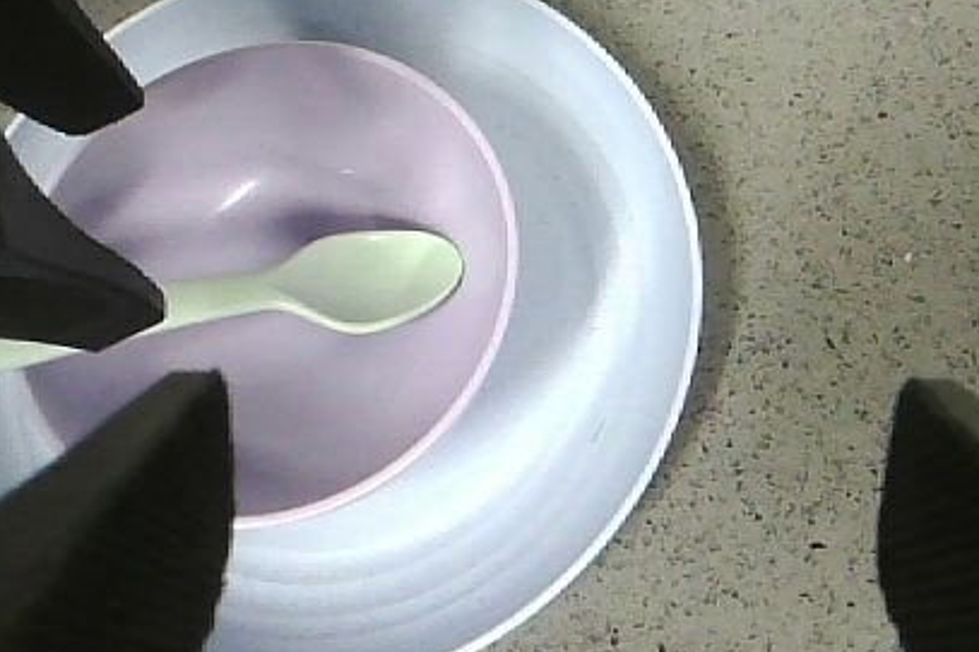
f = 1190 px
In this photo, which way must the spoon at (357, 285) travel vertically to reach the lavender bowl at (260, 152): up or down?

up

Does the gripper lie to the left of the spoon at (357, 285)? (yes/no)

no

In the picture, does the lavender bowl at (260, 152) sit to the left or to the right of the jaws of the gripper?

left

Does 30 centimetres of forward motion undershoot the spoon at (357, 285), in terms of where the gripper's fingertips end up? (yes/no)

no

